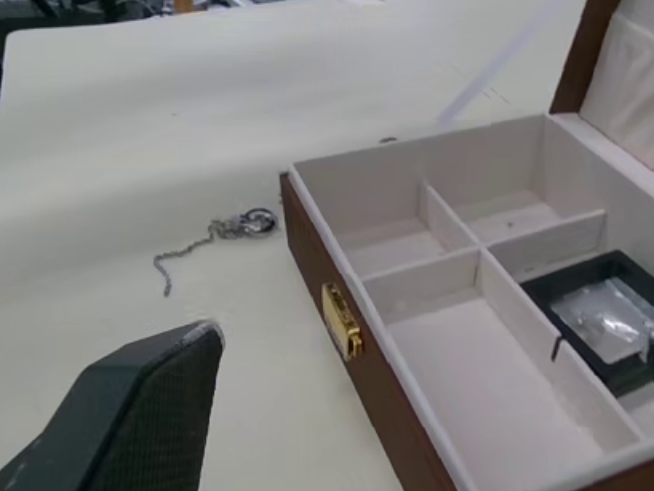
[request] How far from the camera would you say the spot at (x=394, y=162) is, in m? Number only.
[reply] 0.357
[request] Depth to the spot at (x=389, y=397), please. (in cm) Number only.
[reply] 23.3
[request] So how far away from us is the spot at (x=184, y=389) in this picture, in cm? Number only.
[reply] 8.7
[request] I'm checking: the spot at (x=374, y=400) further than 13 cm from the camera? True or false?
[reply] True
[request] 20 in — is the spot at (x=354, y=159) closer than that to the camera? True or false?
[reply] True
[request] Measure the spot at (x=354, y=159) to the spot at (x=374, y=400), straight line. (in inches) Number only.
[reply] 5.8
